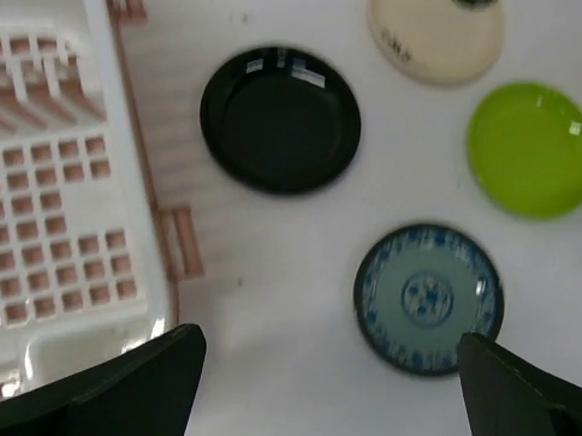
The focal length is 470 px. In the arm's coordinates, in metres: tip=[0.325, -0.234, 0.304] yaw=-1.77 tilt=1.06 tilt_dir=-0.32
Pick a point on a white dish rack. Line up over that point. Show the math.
White dish rack: pixel (76, 260)
Going straight down, the gripper lands at: (275, 354)
Gap right in the picture ≈ -0.171 m
Gap up in the picture ≈ 0.077 m
Picture right, in the arm's axes = (cos(yaw), sin(yaw)) = (cos(-1.77), sin(-1.77)) = (-0.198, -0.980)
Picture up, in the arm's axes = (-sin(yaw), cos(yaw)) = (0.980, -0.198)
Move = gap right · picture right + gap up · picture up = -0.171 · (-0.198, -0.980) + 0.077 · (0.980, -0.198) = (0.109, 0.152) m
New position = tip + move = (0.325, -0.234) + (0.109, 0.152) = (0.434, -0.082) m
Length of the move = √(0.109² + 0.152²) = 0.187 m
Lined up already (within 0.02 m)? 0.187 ≥ 0.02, so no
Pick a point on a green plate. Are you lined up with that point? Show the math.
Green plate: pixel (533, 148)
Going straight down, the gripper lands at: (275, 354)
Gap right in the picture ≈ 0.265 m
Gap up in the picture ≈ 0.219 m
Picture right, in the arm's axes = (cos(yaw), sin(yaw)) = (cos(-1.77), sin(-1.77)) = (-0.198, -0.980)
Picture up, in the arm's axes = (-sin(yaw), cos(yaw)) = (0.980, -0.198)
Move = gap right · picture right + gap up · picture up = 0.265 · (-0.198, -0.980) + 0.219 · (0.980, -0.198) = (0.162, -0.303) m
New position = tip + move = (0.325, -0.234) + (0.162, -0.303) = (0.487, -0.537) m
Length of the move = √(0.162² + (-0.303)²) = 0.344 m
Lined up (within 0.02 m)? 0.344 ≥ 0.02, so no
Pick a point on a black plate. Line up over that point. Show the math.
Black plate: pixel (279, 112)
Going straight down, the gripper lands at: (275, 354)
Gap right in the picture ≈ -0.004 m
Gap up in the picture ≈ 0.229 m
Picture right, in the arm's axes = (cos(yaw), sin(yaw)) = (cos(-1.77), sin(-1.77)) = (-0.198, -0.980)
Picture up, in the arm's axes = (-sin(yaw), cos(yaw)) = (0.980, -0.198)
Move = gap right · picture right + gap up · picture up = -0.004 · (-0.198, -0.980) + 0.229 · (0.980, -0.198) = (0.225, -0.041) m
New position = tip + move = (0.325, -0.234) + (0.225, -0.041) = (0.550, -0.275) m
Length of the move = √(0.225² + (-0.041)²) = 0.229 m
Lined up already (within 0.02 m)? 0.229 ≥ 0.02, so no
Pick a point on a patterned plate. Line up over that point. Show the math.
Patterned plate: pixel (426, 290)
Going straight down, the gripper lands at: (275, 354)
Gap right in the picture ≈ 0.143 m
Gap up in the picture ≈ 0.063 m
Picture right, in the arm's axes = (cos(yaw), sin(yaw)) = (cos(-1.77), sin(-1.77)) = (-0.198, -0.980)
Picture up, in the arm's axes = (-sin(yaw), cos(yaw)) = (0.980, -0.198)
Move = gap right · picture right + gap up · picture up = 0.143 · (-0.198, -0.980) + 0.063 · (0.980, -0.198) = (0.033, -0.153) m
New position = tip + move = (0.325, -0.234) + (0.033, -0.153) = (0.358, -0.387) m
Length of the move = √(0.033² + (-0.153)²) = 0.157 m
Lined up already (within 0.02 m)? 0.157 ≥ 0.02, so no
